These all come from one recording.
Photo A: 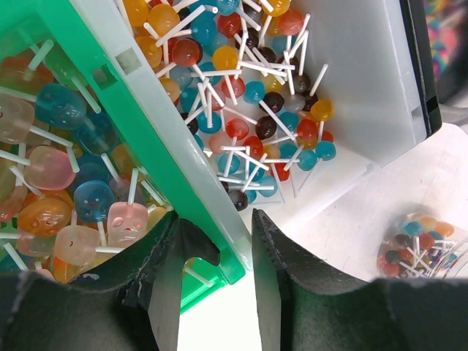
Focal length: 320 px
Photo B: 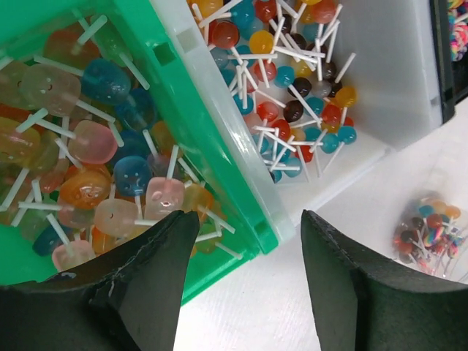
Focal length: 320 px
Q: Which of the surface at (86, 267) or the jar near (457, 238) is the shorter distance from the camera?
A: Looks like the surface at (86, 267).
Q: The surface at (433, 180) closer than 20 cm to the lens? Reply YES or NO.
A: NO.
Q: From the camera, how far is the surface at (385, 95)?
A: Depth: 19.0 cm.
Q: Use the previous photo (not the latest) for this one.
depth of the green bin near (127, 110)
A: The green bin near (127, 110) sits about 10.6 cm away.
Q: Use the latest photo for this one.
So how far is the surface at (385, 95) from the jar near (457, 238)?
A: It comes to 19.9 cm.
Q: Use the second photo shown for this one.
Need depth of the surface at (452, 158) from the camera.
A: The depth is 31.8 cm.
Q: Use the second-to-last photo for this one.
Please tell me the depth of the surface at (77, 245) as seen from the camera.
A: It's 15.8 cm away.
